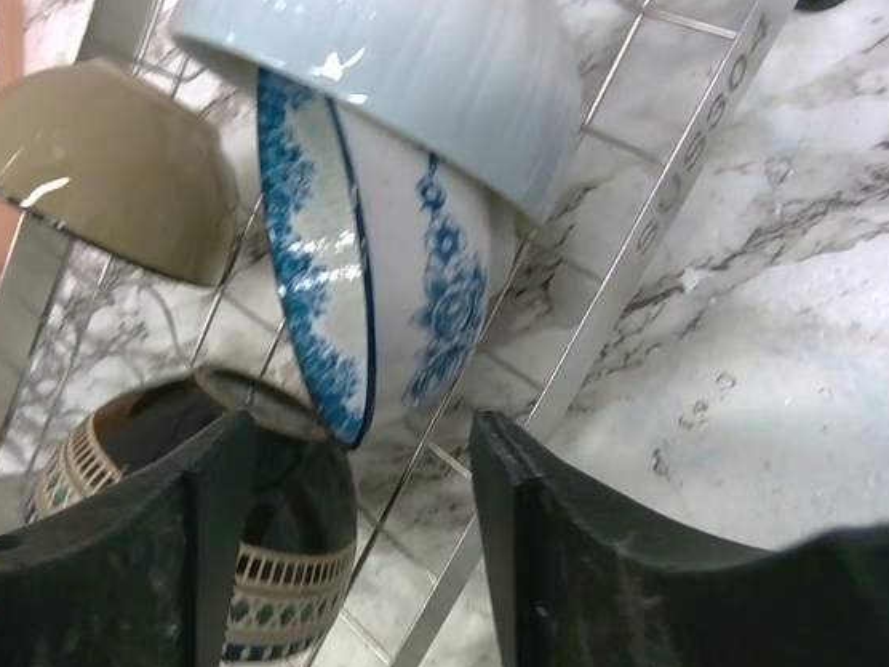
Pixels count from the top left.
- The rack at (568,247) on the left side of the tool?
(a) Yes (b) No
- (b) No
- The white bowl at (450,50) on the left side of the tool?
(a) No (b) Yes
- (a) No
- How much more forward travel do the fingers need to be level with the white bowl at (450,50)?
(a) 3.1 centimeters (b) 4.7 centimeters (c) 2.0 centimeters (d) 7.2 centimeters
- (b) 4.7 centimeters
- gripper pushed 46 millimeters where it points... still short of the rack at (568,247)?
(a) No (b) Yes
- (b) Yes
